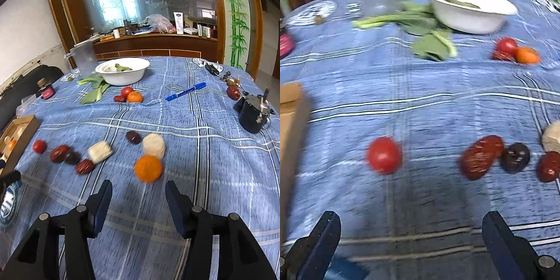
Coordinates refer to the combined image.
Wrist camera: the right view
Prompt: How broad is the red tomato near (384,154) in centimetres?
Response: Roughly 3.1 cm.

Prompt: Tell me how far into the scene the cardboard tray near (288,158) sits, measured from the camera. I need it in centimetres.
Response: Its depth is about 19.1 cm.

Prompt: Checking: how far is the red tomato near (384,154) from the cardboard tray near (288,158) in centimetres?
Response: I get 9.0 cm.

